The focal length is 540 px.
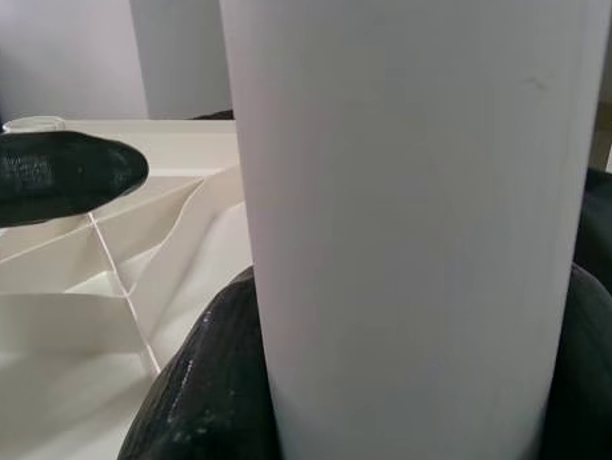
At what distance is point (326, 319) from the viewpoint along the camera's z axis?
58 mm

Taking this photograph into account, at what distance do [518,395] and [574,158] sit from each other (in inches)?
1.05

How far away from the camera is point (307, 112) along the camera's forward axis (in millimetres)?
54

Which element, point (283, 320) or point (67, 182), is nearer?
point (283, 320)

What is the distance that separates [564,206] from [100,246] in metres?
0.289

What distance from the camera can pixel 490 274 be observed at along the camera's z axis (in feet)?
0.177

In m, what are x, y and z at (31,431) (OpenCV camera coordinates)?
(-0.099, 0.072, 0.201)

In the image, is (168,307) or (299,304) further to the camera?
(168,307)

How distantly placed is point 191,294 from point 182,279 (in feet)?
0.063

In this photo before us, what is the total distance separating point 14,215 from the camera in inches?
6.82

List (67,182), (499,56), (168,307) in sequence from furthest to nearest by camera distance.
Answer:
(168,307) → (67,182) → (499,56)

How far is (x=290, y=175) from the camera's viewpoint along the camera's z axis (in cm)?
5.7

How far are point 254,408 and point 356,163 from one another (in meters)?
0.030

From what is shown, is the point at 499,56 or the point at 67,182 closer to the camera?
the point at 499,56

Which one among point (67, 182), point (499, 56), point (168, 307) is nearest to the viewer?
point (499, 56)

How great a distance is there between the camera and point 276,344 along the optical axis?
0.207 ft

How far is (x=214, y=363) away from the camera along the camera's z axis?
6.3cm

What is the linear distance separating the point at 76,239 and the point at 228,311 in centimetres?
25.9

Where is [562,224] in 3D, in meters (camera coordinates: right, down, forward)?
(0.027, -0.001, 0.056)

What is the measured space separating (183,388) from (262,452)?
0.012 metres

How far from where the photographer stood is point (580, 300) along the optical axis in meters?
0.066

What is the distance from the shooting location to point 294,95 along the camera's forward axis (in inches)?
2.15

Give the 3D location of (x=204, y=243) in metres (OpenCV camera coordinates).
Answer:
(-0.060, 0.008, 0.329)
